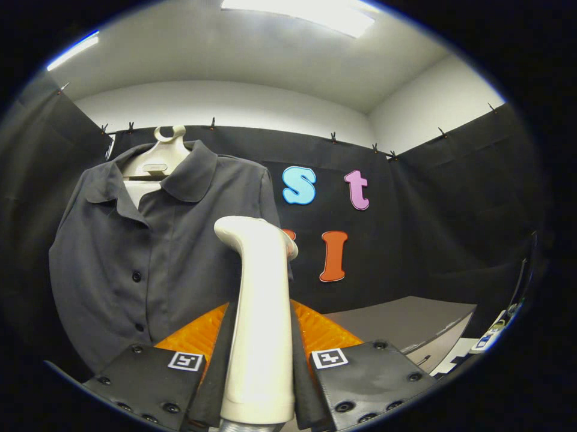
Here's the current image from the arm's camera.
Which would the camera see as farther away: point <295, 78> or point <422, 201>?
Point <295, 78>
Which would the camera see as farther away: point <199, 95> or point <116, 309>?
Point <199, 95>
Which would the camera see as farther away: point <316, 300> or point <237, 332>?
Point <316, 300>
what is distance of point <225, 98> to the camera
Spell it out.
One hundred sixty-six centimetres
